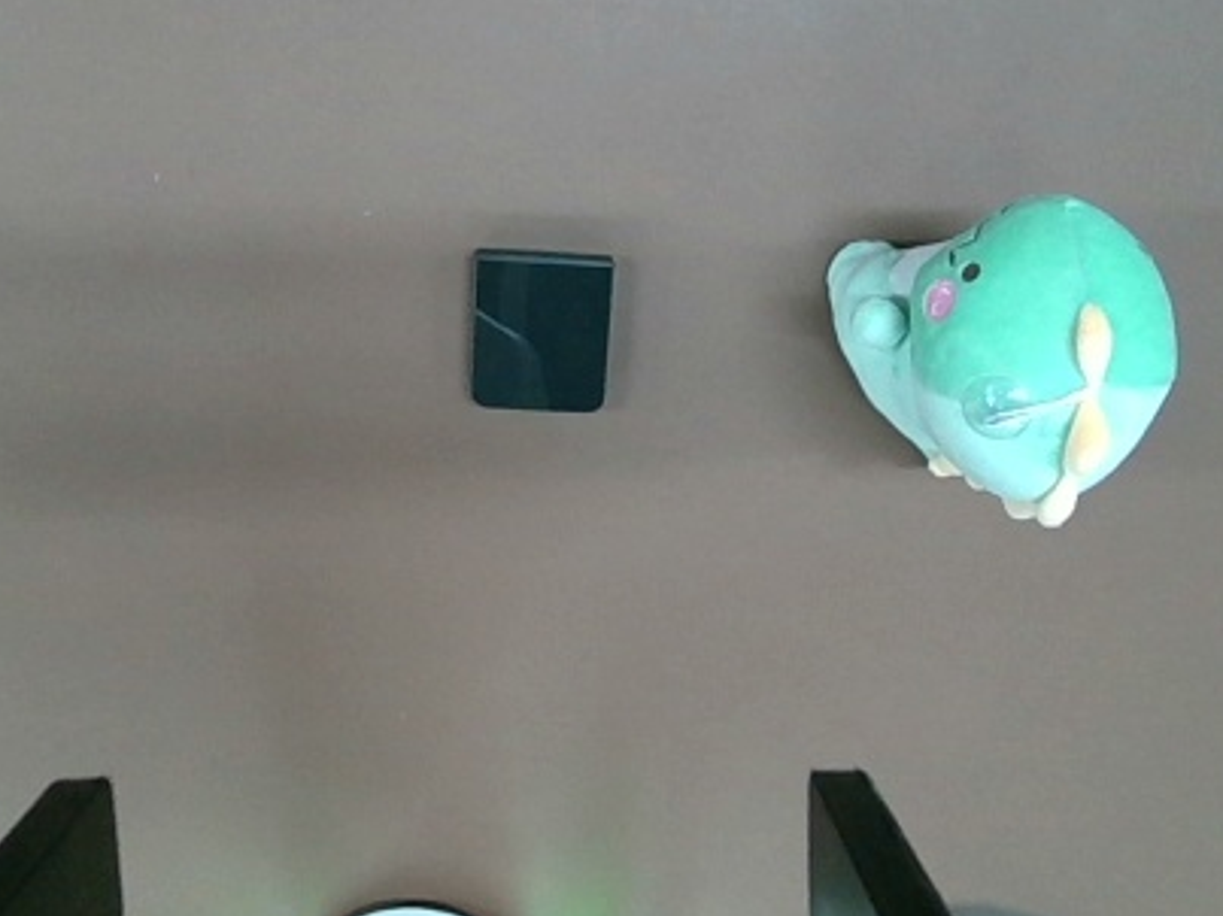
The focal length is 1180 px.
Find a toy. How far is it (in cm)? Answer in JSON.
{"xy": [1009, 341], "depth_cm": 45.2}
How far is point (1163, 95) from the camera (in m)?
0.591
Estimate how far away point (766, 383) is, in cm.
63.5
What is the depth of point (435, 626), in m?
0.678
